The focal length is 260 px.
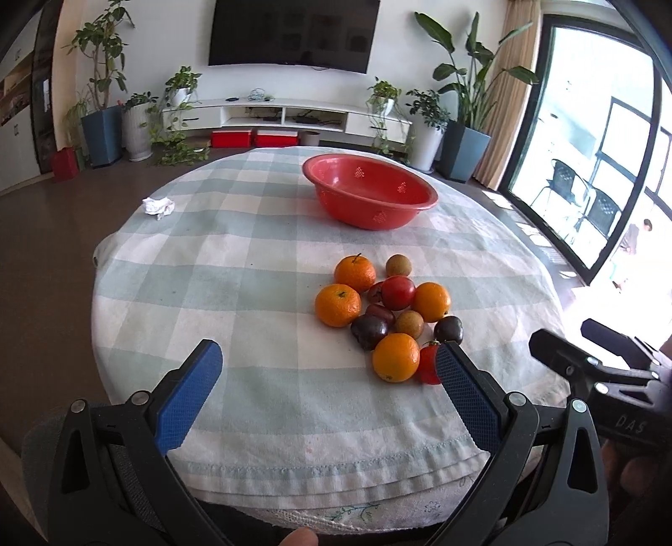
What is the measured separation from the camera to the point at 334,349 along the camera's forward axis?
219 mm

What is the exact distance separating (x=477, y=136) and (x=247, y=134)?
214.3cm

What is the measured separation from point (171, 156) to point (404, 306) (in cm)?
228.5

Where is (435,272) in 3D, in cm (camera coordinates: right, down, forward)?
(14.2, 0.3, 32.4)

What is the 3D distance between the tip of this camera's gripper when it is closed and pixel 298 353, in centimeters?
9.0

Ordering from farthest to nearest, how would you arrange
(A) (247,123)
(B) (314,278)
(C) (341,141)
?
(C) (341,141) > (A) (247,123) > (B) (314,278)

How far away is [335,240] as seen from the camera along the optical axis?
342 millimetres

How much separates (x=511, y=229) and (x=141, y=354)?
2316 millimetres

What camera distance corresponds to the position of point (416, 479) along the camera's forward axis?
13.3 cm

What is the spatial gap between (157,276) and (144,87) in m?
2.617

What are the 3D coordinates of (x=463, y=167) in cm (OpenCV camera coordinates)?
(133.9, -101.9, 218.2)

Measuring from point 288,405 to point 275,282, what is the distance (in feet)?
0.431

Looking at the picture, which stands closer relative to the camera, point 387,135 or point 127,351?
point 127,351

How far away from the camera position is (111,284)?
0.717 feet

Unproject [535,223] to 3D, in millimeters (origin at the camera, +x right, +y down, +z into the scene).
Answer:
(2117, -478, 1996)

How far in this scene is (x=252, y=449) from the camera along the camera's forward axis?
5.59 inches

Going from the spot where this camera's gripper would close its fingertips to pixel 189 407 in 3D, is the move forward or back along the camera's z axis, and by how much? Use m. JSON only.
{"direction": "back", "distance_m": 0.059}

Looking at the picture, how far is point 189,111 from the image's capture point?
5.425 feet

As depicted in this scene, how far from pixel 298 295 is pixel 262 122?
226.1 cm

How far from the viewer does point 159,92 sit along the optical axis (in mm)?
1574

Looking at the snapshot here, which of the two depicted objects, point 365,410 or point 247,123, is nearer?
point 365,410

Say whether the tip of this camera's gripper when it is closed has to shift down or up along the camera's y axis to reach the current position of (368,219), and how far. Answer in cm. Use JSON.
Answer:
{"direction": "up", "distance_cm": 10.3}

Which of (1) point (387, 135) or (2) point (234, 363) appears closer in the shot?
(2) point (234, 363)

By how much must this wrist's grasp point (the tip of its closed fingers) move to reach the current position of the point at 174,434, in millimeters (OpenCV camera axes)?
(-48, 16, -72)

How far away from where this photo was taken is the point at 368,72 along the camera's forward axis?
6.127 feet

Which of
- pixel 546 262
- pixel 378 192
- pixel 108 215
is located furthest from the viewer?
pixel 546 262

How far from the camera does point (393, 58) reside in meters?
1.745
